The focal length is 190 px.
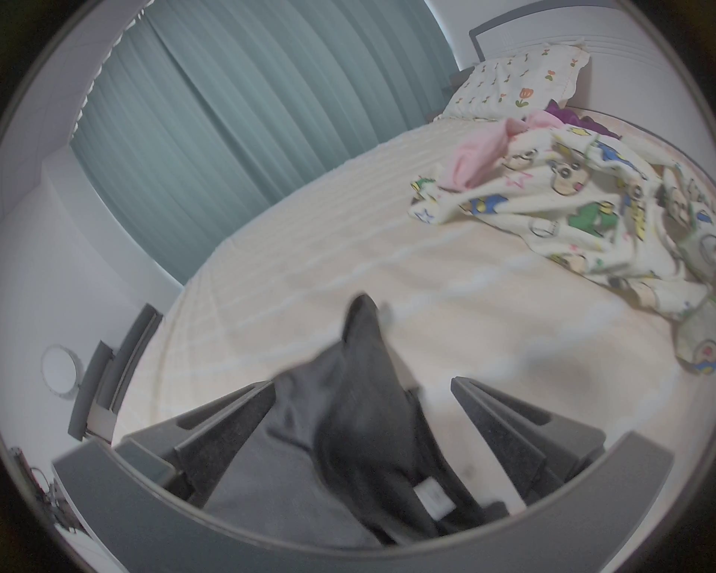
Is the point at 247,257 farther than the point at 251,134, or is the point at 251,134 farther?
the point at 251,134

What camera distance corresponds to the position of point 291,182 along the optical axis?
49.92 inches

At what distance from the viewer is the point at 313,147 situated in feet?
3.66

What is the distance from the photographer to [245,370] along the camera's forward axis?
209 millimetres

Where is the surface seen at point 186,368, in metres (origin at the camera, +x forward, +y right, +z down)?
(0.290, -0.342, 0.163)

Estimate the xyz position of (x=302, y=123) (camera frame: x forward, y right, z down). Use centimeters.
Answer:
(99.6, -35.5, -105.7)

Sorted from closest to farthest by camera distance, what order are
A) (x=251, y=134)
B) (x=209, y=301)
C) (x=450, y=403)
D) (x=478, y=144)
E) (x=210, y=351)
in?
(x=450, y=403) → (x=478, y=144) → (x=210, y=351) → (x=209, y=301) → (x=251, y=134)

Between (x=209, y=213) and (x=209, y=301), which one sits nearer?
(x=209, y=301)

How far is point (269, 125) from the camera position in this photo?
3.194 ft

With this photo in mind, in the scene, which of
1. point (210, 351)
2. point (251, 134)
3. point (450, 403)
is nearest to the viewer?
point (450, 403)

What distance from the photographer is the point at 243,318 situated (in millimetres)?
296

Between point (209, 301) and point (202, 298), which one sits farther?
point (202, 298)

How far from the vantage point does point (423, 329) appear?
0.14 m

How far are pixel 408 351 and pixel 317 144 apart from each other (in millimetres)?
1421

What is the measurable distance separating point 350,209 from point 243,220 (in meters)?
1.46

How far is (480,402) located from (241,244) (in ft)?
2.91

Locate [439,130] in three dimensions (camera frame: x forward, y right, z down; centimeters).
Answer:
(60.2, 32.5, -62.1)

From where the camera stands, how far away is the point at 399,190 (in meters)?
0.34

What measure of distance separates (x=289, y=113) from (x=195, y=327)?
1.33m

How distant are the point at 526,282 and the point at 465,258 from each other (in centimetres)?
6.0

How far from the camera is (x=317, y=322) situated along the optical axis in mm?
206

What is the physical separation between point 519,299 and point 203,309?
641mm

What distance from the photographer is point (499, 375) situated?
9.8cm
